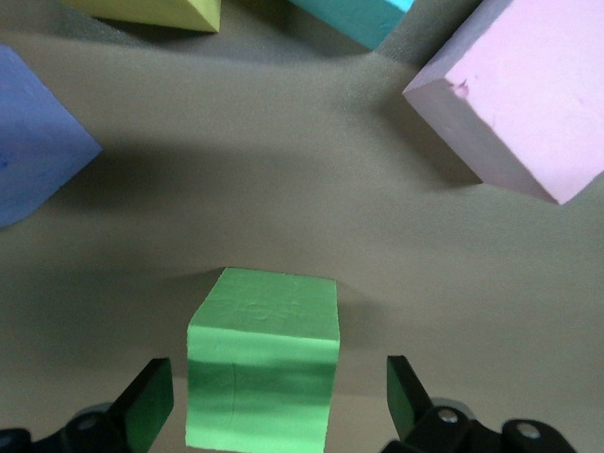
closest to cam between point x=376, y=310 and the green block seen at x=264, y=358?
the green block seen at x=264, y=358

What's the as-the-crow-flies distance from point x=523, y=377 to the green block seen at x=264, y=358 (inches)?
around 6.6 in

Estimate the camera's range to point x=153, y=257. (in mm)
around 195 mm

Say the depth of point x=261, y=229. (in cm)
around 19.1 cm

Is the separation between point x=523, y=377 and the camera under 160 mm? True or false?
false

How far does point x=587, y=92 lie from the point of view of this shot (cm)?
around 11.7 cm

